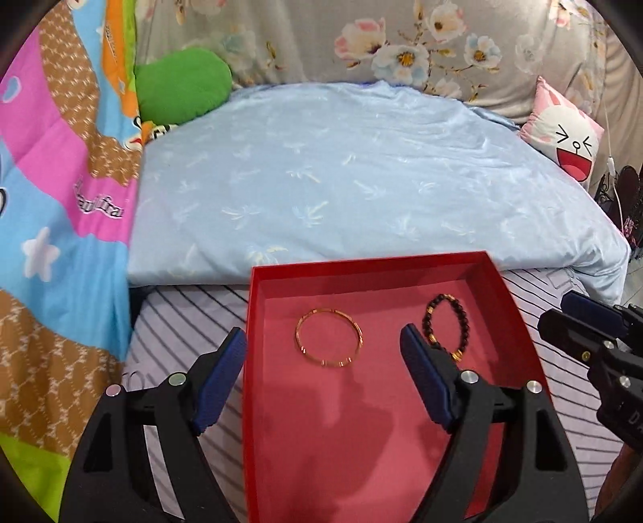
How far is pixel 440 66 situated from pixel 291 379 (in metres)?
1.057

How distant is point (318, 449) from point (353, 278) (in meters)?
0.155

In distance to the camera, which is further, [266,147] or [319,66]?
[319,66]

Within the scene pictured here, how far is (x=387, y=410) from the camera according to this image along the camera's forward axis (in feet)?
0.563

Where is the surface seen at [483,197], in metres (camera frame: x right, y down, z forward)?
(0.252, -0.100, 0.317)

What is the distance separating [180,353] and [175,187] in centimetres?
24.4

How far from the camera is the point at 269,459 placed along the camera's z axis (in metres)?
0.144

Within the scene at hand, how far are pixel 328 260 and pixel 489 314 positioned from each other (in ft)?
0.592

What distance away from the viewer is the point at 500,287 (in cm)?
19.8

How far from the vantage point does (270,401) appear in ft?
0.583

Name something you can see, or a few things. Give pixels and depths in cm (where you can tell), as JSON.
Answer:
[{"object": "pink rabbit pillow", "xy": [567, 133]}, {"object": "dark beaded bracelet", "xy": [447, 327]}, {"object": "thin gold bangle", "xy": [328, 342]}, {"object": "green cushion", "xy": [183, 85], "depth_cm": 50.4}, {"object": "pale blue folded quilt", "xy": [362, 189], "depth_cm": 30.9}, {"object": "colourful cartoon blanket", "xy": [52, 201]}]

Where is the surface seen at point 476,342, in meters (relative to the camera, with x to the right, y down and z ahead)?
(0.156, 0.082, 0.205)

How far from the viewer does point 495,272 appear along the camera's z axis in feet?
0.675

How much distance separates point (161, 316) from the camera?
22.4 centimetres

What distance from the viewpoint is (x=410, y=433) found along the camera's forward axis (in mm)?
156

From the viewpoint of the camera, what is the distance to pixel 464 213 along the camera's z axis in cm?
28.6

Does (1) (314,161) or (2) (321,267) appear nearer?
(2) (321,267)

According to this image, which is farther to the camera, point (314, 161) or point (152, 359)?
point (314, 161)
